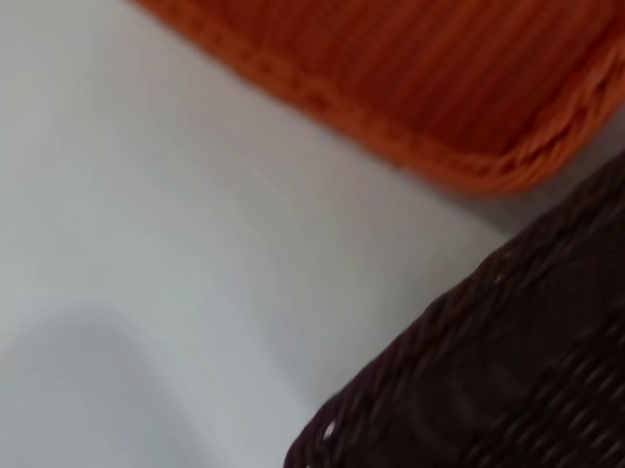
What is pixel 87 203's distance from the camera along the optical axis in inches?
17.01

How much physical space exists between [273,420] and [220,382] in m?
0.03

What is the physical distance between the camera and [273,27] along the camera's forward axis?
1.474 ft

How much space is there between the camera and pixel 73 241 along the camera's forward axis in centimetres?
42.5

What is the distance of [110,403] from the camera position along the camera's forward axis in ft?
1.29

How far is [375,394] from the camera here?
273mm

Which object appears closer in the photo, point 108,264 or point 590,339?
point 590,339

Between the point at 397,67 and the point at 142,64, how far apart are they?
5.32 inches

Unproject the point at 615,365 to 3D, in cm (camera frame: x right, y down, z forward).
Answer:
(11.9, 5.1, 34.1)

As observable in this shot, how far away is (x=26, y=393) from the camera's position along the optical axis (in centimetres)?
40.1

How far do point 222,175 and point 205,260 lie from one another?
0.04 m

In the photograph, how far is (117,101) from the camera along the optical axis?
45.1cm

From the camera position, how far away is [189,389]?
0.39 meters

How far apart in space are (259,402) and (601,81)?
0.641 feet

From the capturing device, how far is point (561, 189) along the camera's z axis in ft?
1.31

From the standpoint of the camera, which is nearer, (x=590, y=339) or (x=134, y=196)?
(x=590, y=339)

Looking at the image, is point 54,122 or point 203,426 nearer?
point 203,426

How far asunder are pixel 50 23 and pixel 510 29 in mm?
247

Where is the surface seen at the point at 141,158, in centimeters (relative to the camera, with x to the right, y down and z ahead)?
(-8.7, -3.9, 43.7)

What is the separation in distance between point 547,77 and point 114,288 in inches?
9.12

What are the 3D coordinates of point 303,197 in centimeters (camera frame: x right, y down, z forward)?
(-0.4, -1.8, 41.6)
